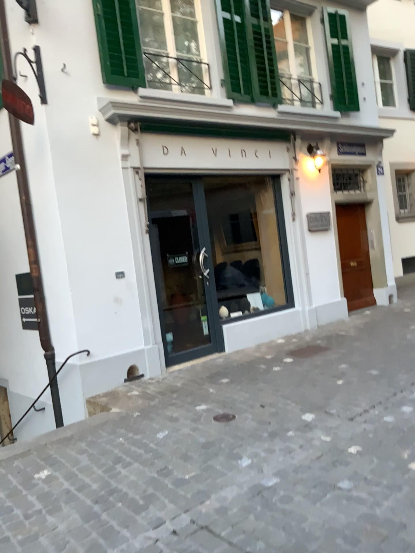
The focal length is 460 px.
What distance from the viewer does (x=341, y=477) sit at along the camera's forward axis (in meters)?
2.67

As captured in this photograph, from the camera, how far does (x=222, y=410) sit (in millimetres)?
4000

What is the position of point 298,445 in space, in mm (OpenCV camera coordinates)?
(634, 1206, 3188)

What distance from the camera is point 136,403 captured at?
440cm

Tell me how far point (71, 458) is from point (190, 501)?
44.4 inches

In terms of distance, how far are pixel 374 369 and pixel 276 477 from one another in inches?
86.4

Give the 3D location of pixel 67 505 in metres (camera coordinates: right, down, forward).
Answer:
(-0.83, 1.40, 2.74)

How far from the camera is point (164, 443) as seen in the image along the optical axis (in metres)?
3.46

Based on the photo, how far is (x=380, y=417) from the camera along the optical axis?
3.46 m

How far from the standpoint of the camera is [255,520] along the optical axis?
2379 millimetres

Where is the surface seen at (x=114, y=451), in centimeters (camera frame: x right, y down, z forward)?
(-68, 133, 339)

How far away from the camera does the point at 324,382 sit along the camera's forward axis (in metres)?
4.42

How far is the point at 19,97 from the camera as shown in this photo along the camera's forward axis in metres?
4.16

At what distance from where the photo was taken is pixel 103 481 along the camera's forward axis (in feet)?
9.75
